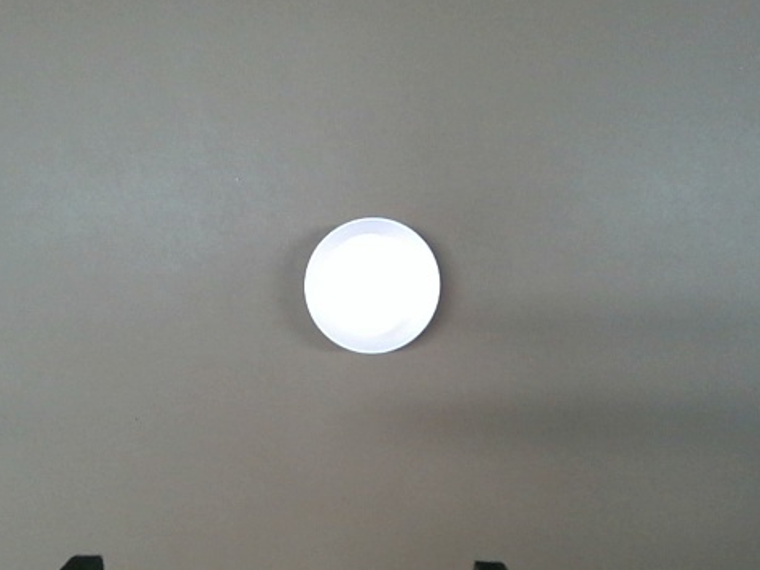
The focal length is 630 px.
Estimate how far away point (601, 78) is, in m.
0.56
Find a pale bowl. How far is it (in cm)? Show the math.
Location: (371, 284)
Opposite edges: (303, 285), (440, 285)
Apparent size = 440 - 303 = 137 px
Real size ≈ 12.6 cm
Distance = focal length * real size / apparent size = 630 * 12.6 / 137 = 57.9 cm
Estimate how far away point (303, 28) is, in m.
0.56
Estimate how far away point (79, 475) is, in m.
0.64
